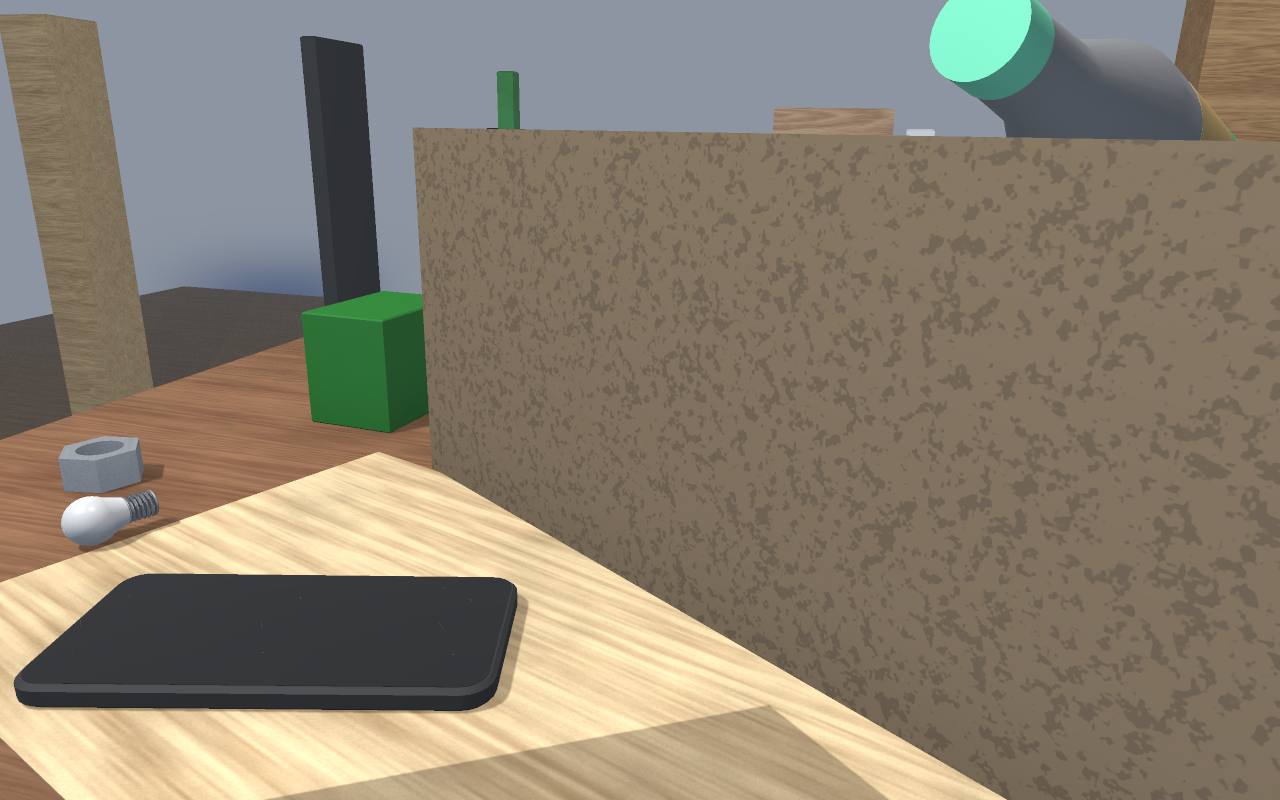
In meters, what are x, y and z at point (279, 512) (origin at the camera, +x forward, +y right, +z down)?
(0.392, -0.165, 0.052)

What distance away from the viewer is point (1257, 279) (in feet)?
0.548

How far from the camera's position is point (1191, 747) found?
0.192 meters

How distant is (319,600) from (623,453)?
4.76 inches

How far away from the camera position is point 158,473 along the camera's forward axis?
0.435 metres

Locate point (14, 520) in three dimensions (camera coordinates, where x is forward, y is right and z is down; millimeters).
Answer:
(381, -278, 54)

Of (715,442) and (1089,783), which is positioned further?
(715,442)

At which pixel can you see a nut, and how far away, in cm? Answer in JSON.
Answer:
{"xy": [103, 467], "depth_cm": 40.8}

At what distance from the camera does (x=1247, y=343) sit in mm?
170

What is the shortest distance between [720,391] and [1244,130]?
1388 mm

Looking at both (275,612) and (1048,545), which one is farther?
(275,612)

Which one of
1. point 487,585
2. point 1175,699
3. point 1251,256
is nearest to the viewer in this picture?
point 1251,256

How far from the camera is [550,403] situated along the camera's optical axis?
356 mm

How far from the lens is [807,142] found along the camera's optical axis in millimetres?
238

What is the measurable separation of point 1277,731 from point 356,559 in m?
0.303

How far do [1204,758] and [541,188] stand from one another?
0.271 metres

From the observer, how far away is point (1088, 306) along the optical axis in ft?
0.627

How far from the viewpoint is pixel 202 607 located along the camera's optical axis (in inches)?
11.75

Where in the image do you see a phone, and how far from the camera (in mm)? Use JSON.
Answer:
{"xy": [281, 644], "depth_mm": 278}
